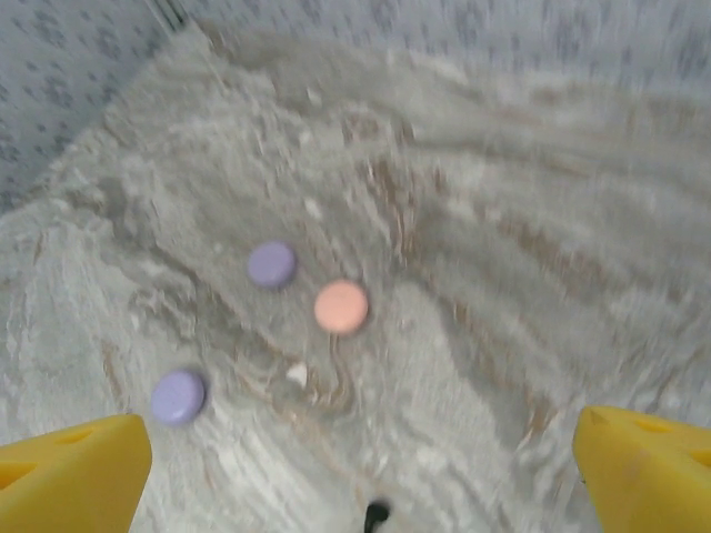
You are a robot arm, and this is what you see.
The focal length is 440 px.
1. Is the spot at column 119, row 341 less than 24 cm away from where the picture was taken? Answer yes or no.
no
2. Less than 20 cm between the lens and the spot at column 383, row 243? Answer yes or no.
no
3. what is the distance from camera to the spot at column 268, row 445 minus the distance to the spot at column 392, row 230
-6.9 cm
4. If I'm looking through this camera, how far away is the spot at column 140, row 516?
36.2 cm
